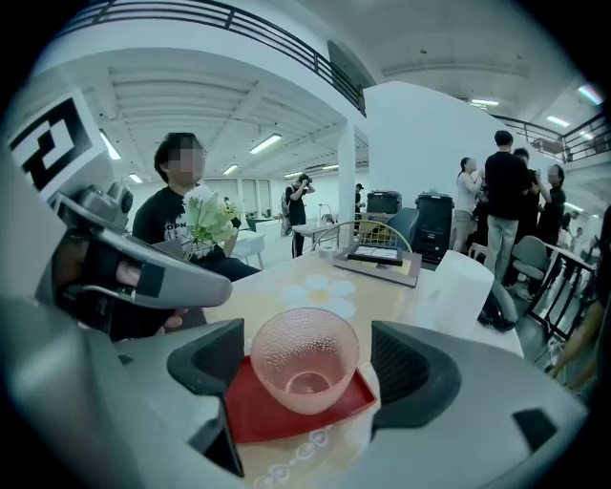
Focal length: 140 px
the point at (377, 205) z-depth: 213.4 centimetres
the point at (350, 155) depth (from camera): 216.4 centimetres
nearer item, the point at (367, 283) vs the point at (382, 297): the point at (382, 297)
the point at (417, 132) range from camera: 175.3 centimetres
